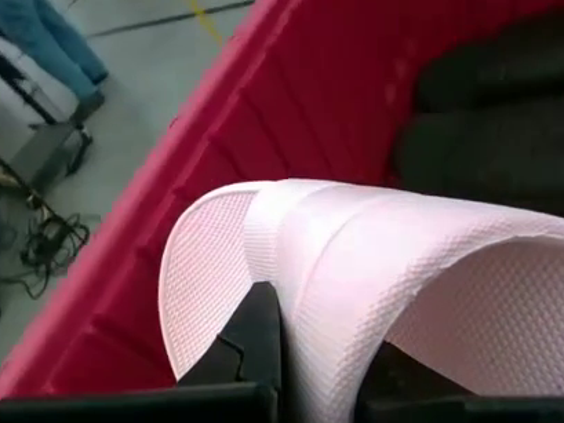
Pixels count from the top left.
Q: I'd like to know how much farther pixel (275, 0) is than the strap at (355, 245) from where the camera is. Use mm. Tell me briefly.
A: Compared with the strap at (355, 245), pixel (275, 0) is farther from the lens by 156 mm.
Q: what depth is pixel (421, 53) at
Use mm. Tell me briefly.
A: In camera coordinates, pixel (421, 53) has a depth of 408 mm.
Q: Pixel (541, 261) — depth in mm? Tell me briefly.
A: Relative to the camera, pixel (541, 261) sits at a depth of 101 mm.
Q: Compute the depth of pixel (382, 361) in camera coordinates. Use mm. Tell me briefly.
A: The range from the camera to pixel (382, 361) is 67 mm.
Q: Depth to pixel (142, 314), please. Use mm. Tell me briefly.
A: The camera sees pixel (142, 314) at a depth of 190 mm.
Q: Which has the larger depth value, pixel (526, 283) or pixel (119, 130)? Tell me briefly.
A: Looking at pixel (526, 283) and pixel (119, 130), the one further back is pixel (119, 130).
Q: Distance from the strap at (355, 245) to pixel (526, 283) in mm? Tell me briefly.
A: The vector from pixel (526, 283) to the strap at (355, 245) has a length of 47 mm.
